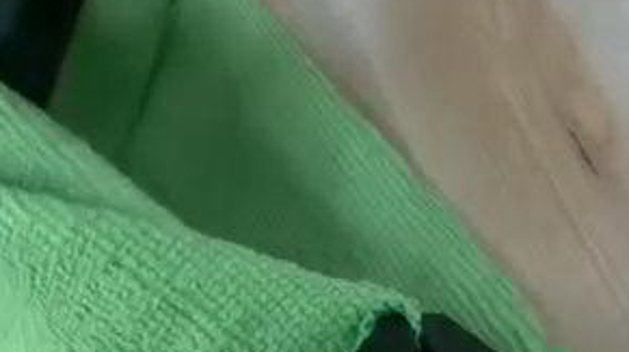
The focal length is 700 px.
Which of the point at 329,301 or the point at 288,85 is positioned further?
the point at 288,85

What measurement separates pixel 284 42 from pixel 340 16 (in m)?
0.016

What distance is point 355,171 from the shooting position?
170 mm

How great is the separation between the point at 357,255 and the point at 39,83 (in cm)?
7.9

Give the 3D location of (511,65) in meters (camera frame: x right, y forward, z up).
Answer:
(0.045, 0.161, 0.025)

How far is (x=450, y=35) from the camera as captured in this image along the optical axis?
17.1 cm

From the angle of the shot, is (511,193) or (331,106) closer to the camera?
(511,193)

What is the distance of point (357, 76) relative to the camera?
18.2cm

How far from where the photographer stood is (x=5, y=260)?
0.123 m

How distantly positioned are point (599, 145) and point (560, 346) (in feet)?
0.141

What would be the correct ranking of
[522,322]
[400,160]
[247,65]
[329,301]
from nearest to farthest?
1. [329,301]
2. [522,322]
3. [400,160]
4. [247,65]

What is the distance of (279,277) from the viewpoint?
11.0 centimetres

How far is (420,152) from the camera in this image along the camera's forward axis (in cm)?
16.7

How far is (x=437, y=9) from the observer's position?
17.5 cm

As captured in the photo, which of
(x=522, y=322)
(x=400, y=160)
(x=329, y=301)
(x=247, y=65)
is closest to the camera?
(x=329, y=301)

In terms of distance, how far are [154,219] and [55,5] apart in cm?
5.5

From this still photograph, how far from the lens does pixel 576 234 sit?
14.3cm

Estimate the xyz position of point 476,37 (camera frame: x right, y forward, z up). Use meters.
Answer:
(0.039, 0.168, 0.033)

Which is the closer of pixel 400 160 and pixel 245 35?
pixel 400 160

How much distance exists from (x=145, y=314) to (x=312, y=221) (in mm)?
67

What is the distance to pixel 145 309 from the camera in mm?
113

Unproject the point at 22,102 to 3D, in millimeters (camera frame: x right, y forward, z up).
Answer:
(-54, 133, 13)

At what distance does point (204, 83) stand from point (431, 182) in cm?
7.2
